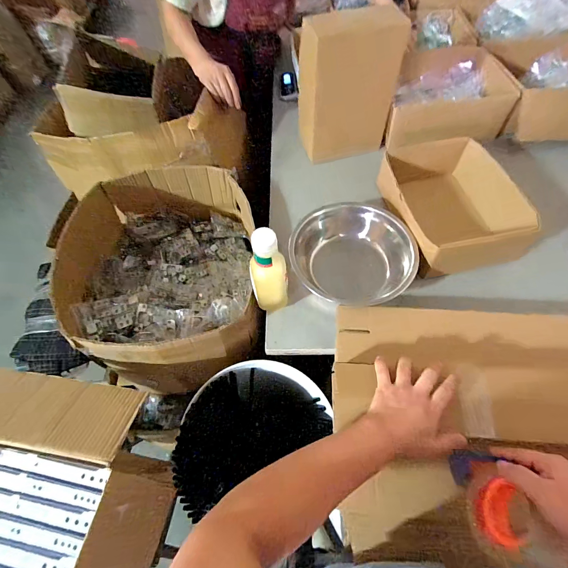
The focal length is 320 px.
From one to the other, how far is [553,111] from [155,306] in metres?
1.32

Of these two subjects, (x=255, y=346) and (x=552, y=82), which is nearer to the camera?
(x=255, y=346)

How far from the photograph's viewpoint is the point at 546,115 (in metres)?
1.03

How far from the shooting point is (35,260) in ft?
4.61

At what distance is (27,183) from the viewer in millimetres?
1457

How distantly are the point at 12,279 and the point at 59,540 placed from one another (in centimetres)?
114.6

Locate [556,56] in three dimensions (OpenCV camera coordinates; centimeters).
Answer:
(83.3, -69.6, 97.1)

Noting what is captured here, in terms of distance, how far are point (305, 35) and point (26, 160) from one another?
4.687ft

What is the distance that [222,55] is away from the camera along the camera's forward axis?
1013 millimetres

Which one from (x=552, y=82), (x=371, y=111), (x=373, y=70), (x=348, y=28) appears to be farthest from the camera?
(x=552, y=82)

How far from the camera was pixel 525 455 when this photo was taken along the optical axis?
1.216ft

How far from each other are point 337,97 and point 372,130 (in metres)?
0.14

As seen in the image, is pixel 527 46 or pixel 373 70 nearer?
pixel 373 70

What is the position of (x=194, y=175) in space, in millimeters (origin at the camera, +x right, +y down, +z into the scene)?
(-235, -284, 832)

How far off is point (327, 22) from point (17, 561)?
1.06 m

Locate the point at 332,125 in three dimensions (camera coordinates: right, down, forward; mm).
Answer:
(121, -397, 794)

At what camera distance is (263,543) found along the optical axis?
0.980 ft

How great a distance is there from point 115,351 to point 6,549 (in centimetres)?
32.1

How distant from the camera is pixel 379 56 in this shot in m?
0.70

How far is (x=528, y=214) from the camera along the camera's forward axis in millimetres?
639

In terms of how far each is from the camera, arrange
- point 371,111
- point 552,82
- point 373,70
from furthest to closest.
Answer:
point 552,82 > point 371,111 > point 373,70

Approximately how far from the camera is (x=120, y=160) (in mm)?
818
